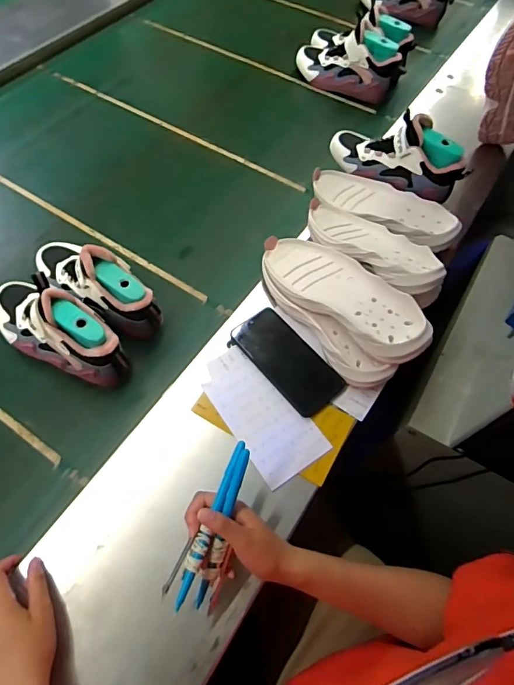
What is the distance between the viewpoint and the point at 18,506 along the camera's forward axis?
1.754ft

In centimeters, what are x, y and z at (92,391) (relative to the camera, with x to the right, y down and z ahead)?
(-23.2, 7.0, 60.5)

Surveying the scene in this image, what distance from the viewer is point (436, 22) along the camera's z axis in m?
1.052

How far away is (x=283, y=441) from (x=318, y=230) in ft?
1.060

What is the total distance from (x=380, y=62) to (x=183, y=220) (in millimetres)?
541

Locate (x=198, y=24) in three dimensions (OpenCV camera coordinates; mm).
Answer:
(-146, -791, 1065)

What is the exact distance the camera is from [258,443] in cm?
54.2

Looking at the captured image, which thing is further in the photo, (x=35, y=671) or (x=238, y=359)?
(x=238, y=359)

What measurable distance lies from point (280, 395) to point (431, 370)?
0.834ft

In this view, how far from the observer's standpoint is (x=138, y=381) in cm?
60.9

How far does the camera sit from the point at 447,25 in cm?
107.9

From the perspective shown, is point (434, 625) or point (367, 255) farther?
point (367, 255)

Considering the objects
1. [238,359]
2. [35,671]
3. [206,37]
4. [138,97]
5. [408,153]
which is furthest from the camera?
[206,37]

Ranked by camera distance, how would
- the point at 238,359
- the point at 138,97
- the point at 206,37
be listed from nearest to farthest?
the point at 238,359 → the point at 138,97 → the point at 206,37

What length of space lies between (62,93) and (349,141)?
2.105 ft

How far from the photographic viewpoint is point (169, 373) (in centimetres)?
60.8

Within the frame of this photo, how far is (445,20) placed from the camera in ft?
3.590

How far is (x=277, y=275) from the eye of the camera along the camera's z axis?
25.11 inches

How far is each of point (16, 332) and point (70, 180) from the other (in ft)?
1.176

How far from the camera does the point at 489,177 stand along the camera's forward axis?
0.823 meters

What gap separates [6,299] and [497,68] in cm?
84.1

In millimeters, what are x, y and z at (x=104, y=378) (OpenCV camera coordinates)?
(-204, 48, 575)

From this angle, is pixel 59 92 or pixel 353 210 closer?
pixel 353 210
